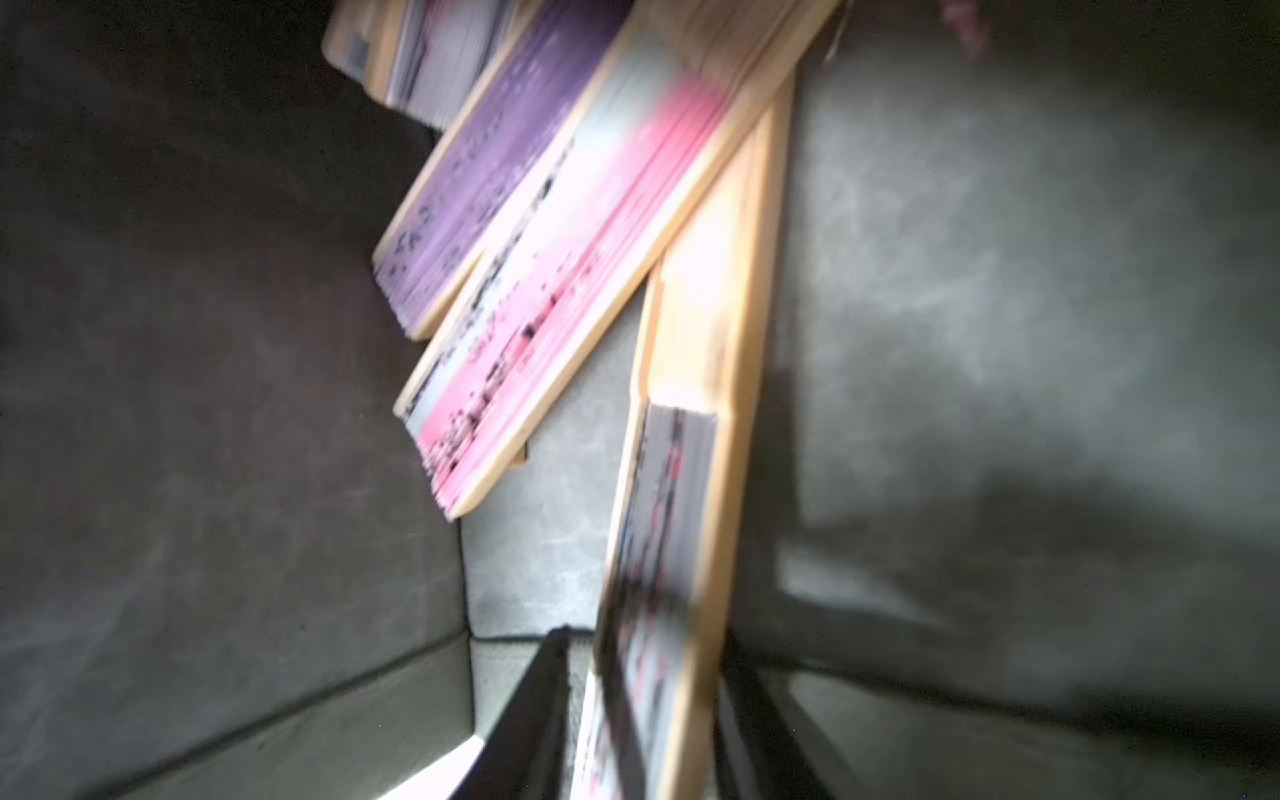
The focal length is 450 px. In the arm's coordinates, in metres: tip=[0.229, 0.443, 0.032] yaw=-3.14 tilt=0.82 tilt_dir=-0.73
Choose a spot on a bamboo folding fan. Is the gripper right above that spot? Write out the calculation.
Bamboo folding fan: pixel (683, 499)
Where the gripper would land: (638, 652)
Error right in the picture ≈ 0.014 m
Error up in the picture ≈ 0.032 m
Picture right, in the arm's axes = (cos(yaw), sin(yaw)) = (cos(-3.14), sin(-3.14)) = (-1.000, -0.002)
Picture up, in the arm's axes = (-sin(yaw), cos(yaw)) = (0.002, -1.000)
Move = error right × picture right + error up × picture up = 0.014 × (-1.000, -0.002) + 0.032 × (0.002, -1.000) = (-0.014, -0.032) m
Goal = tip + move = (0.229, 0.443) + (-0.014, -0.032) = (0.215, 0.411) m
Length of the move = √((-0.014)² + (-0.032)²) = 0.035 m
Lined up (within 0.02 m)? 0.035 ≥ 0.02, so no
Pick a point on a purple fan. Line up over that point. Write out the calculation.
Purple fan: pixel (485, 180)
Where the gripper would land: (638, 652)
Error right in the picture ≈ -0.037 m
Error up in the picture ≈ 0.101 m
Picture right, in the arm's axes = (cos(yaw), sin(yaw)) = (cos(-3.14), sin(-3.14)) = (-1.000, -0.002)
Picture up, in the arm's axes = (-sin(yaw), cos(yaw)) = (0.002, -1.000)
Move = error right × picture right + error up × picture up = -0.037 × (-1.000, -0.002) + 0.101 × (0.002, -1.000) = (0.037, -0.101) m
Goal = tip + move = (0.229, 0.443) + (0.037, -0.101) = (0.266, 0.342) m
Length of the move = √(0.037² + (-0.101)²) = 0.108 m
Lined up before the move (within 0.02 m)? 0.108 ≥ 0.02, so no
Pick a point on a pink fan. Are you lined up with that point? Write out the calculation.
Pink fan: pixel (555, 278)
Where the gripper would land: (638, 652)
Error right in the picture ≈ -0.015 m
Error up in the picture ≈ 0.075 m
Picture right, in the arm's axes = (cos(yaw), sin(yaw)) = (cos(-3.14), sin(-3.14)) = (-1.000, -0.002)
Picture up, in the arm's axes = (-sin(yaw), cos(yaw)) = (0.002, -1.000)
Move = error right × picture right + error up × picture up = -0.015 × (-1.000, -0.002) + 0.075 × (0.002, -1.000) = (0.015, -0.075) m
Goal = tip + move = (0.229, 0.443) + (0.015, -0.075) = (0.244, 0.368) m
Length of the move = √(0.015² + (-0.075)²) = 0.076 m
Lined up (within 0.02 m)? 0.076 ≥ 0.02, so no
